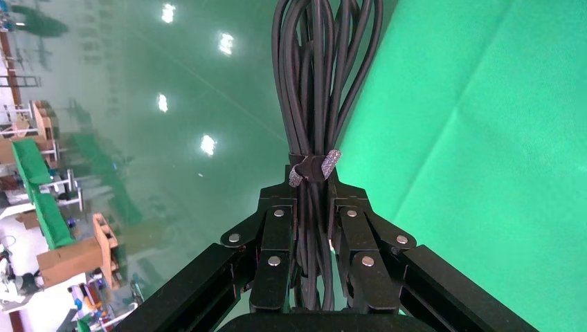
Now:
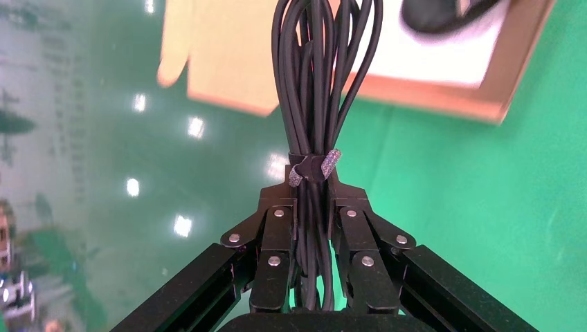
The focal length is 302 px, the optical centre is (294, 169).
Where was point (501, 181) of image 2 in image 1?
out of view
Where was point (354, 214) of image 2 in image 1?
on the gripper
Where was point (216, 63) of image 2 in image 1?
out of view
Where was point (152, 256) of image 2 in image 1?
[220, 125]
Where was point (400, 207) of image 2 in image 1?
[531, 46]
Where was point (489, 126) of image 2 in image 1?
out of view
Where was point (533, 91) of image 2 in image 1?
out of view
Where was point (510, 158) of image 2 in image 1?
out of view
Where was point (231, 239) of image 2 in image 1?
on the gripper
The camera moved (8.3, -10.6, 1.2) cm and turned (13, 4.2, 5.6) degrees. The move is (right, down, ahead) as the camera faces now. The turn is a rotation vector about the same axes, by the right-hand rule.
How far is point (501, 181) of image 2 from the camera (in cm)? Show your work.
Same point in image 1: out of view, so can't triangulate
Depth by eye ~ 24.9 cm
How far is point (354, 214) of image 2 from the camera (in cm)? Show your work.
Same point in image 1: it moves with the camera, so can't triangulate
Depth by eye ~ 12.0 cm
